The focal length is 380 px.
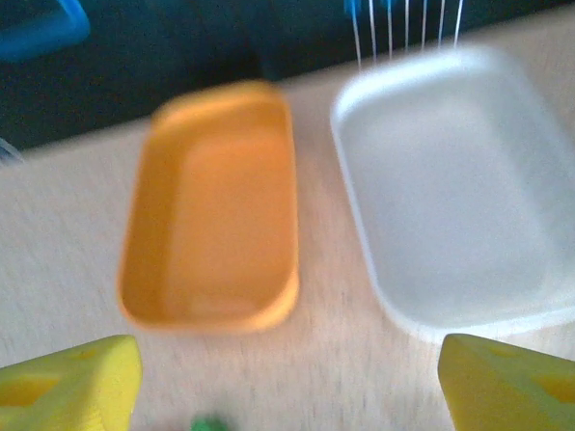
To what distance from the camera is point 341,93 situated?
1.429 ft

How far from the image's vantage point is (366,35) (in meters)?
0.421

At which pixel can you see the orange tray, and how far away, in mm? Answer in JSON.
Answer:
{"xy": [214, 238], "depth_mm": 395}

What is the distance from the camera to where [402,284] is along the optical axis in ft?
1.078

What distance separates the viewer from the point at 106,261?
423 mm

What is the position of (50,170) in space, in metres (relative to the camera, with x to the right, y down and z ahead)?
(-0.328, -0.063, 0.515)

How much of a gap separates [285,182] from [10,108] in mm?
377

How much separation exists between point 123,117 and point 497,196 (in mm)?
457

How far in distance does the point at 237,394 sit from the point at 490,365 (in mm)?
293

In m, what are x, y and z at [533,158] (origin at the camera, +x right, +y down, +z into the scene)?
(0.228, -0.053, 0.349)

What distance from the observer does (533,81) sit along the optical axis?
0.383 metres

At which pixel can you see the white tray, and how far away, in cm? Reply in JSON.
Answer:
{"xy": [455, 200], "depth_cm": 35.0}

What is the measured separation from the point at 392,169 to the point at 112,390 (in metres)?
0.343

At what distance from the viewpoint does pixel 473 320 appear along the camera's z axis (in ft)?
0.996

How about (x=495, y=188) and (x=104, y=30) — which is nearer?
(x=495, y=188)

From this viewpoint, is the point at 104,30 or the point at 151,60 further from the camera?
the point at 151,60

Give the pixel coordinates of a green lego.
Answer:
[209, 429]

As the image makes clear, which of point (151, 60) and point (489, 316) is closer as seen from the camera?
point (489, 316)

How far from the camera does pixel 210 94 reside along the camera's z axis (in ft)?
1.349

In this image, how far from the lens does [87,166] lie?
50.0 cm
